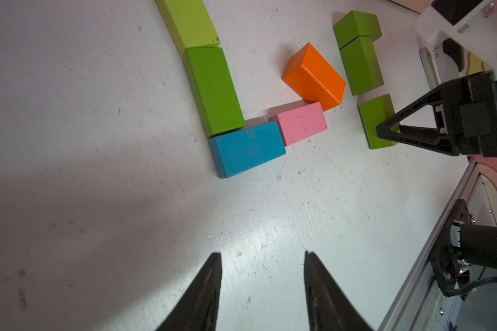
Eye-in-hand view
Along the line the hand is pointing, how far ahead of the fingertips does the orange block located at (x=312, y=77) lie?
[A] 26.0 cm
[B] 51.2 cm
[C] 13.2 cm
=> C
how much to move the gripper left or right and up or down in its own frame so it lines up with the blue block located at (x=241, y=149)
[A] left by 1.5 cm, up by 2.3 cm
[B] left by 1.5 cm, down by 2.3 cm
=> A
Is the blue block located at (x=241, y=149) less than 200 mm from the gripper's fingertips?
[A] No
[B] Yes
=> B
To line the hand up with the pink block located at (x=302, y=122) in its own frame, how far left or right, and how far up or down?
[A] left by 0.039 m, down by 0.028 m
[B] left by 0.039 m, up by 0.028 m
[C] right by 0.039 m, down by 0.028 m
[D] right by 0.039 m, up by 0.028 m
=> D
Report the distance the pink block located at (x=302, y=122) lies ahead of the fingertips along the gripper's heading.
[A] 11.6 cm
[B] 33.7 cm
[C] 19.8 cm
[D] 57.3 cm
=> A
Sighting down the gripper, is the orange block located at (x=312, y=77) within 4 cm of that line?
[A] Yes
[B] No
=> B
